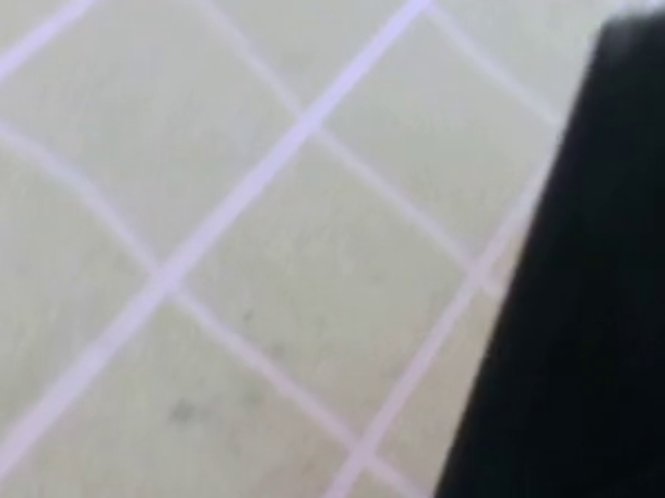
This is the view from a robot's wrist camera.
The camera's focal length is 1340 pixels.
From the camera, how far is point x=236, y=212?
Somewhere near 214 mm.
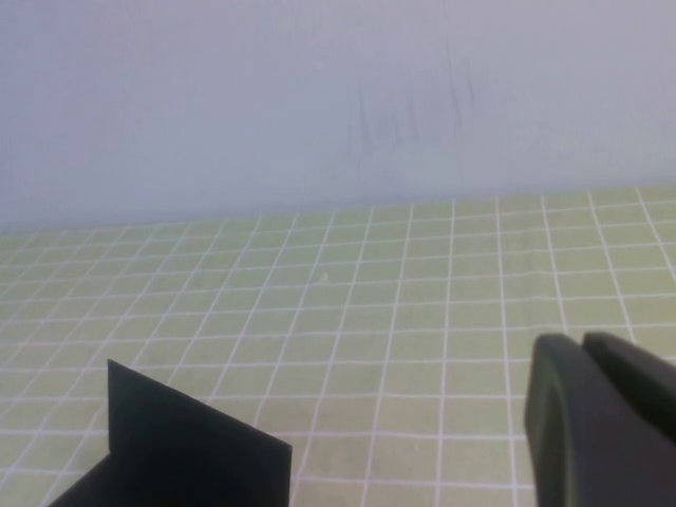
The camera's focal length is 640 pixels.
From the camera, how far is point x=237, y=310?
Somewhere near 680 mm.
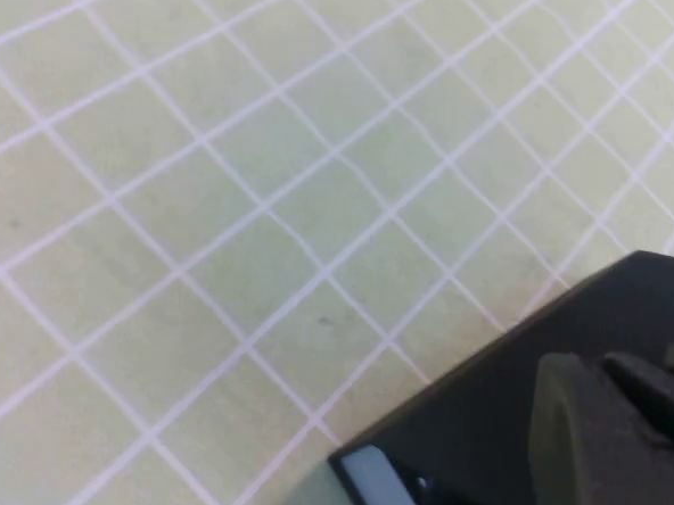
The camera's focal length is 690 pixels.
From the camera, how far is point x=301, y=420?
Somewhere near 259 mm.
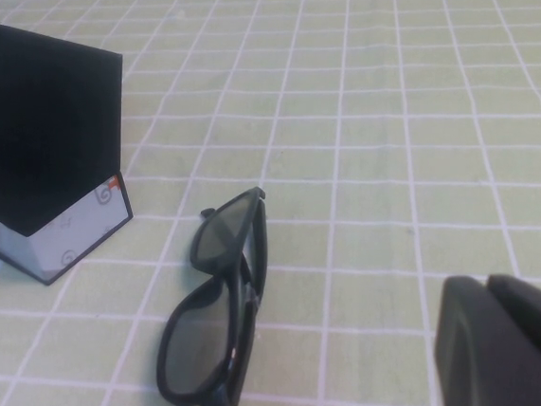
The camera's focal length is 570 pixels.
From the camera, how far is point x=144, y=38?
Somewhere near 616 mm.
